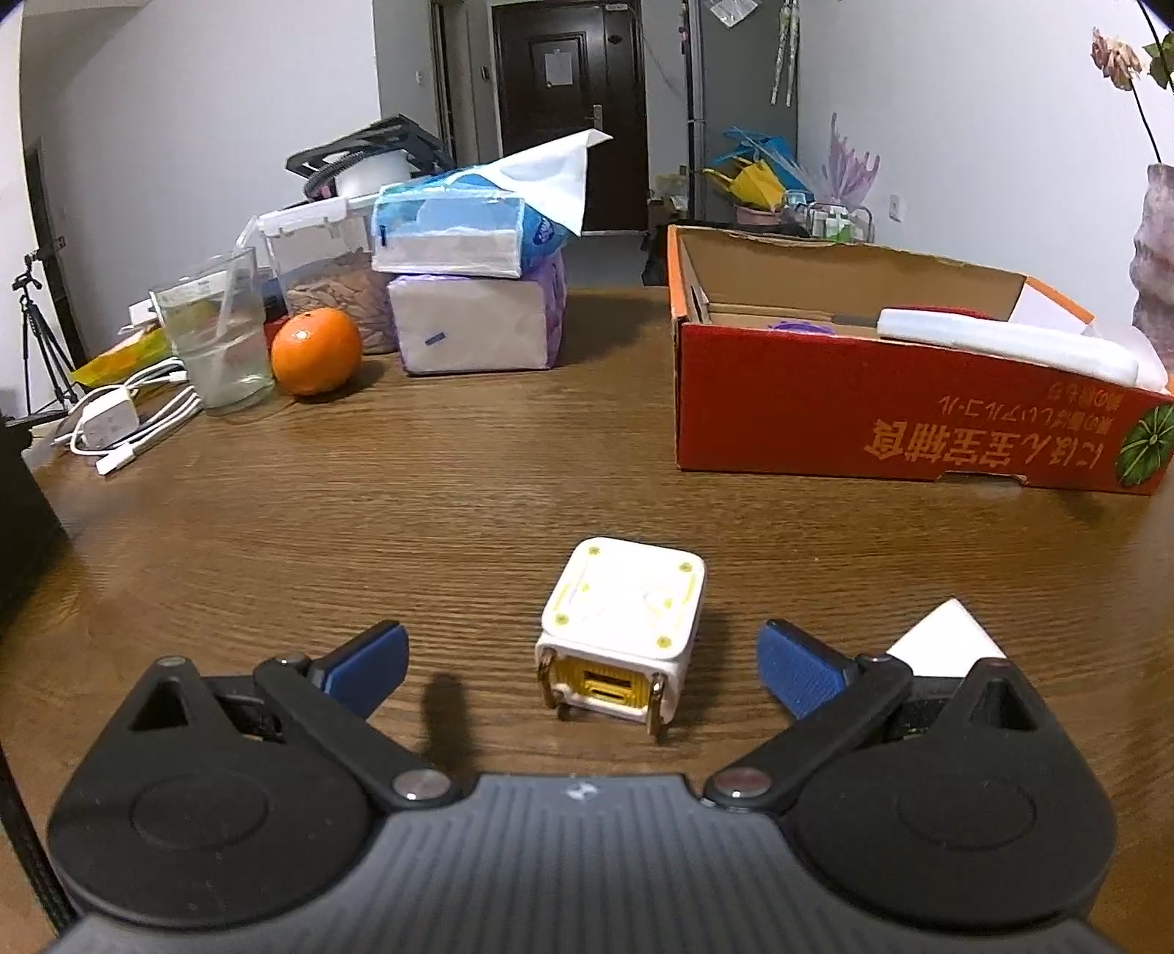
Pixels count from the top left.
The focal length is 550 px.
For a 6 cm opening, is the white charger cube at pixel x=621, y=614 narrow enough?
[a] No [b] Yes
[b]
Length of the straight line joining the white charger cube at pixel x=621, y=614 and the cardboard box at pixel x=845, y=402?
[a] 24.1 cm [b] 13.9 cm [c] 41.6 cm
[b]
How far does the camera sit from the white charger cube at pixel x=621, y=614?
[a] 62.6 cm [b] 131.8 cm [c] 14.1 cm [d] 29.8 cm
[c]
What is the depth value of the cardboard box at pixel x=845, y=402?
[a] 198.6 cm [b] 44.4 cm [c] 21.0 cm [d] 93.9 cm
[c]
